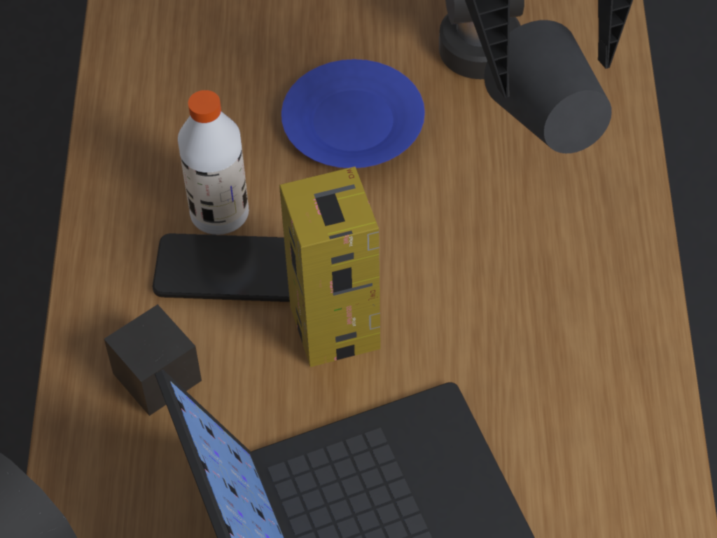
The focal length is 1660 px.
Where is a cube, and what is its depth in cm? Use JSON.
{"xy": [151, 354], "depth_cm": 152.4}
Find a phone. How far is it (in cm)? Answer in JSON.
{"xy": [221, 267], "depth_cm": 164.5}
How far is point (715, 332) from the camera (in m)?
2.464
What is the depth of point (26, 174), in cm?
266.3
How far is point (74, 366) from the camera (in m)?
1.590
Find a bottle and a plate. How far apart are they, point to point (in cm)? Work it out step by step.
Bottle: at (213, 167), depth ≈ 159.2 cm
Plate: at (353, 113), depth ≈ 176.4 cm
Gap in the image plane ≈ 15.0 cm
Depth gap = 176.4 - 159.2 = 17.2 cm
Distance = √(gap in the image plane² + depth gap²) = √(15.0² + 17.2²) = 22.8 cm
